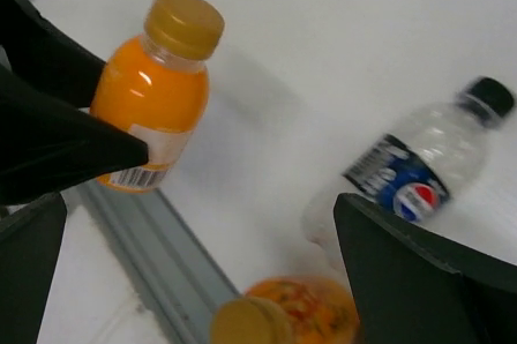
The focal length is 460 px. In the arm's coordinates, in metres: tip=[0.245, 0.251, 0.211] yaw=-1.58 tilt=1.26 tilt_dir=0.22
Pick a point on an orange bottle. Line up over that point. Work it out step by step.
Orange bottle: pixel (291, 327)
Going straight down, the gripper lands at: (382, 250)
Offset right in the image ≈ -0.032 m
Offset up in the image ≈ -0.046 m
Image right, in the arm's axes = (cos(yaw), sin(yaw)) = (cos(-1.58), sin(-1.58)) = (-0.009, -1.000)
Image up, in the arm's axes = (-sin(yaw), cos(yaw)) = (1.000, -0.009)
Move = offset right × image right + offset up × image up = -0.032 × (-0.009, -1.000) + (-0.046) × (1.000, -0.009) = (-0.046, 0.032) m
Goal = tip + move = (0.245, 0.251) + (-0.046, 0.032) = (0.199, 0.283) m
Length of the move = √((-0.046)² + 0.032²) = 0.056 m
Lined up already (within 0.02 m)? 0.056 ≥ 0.02, so no
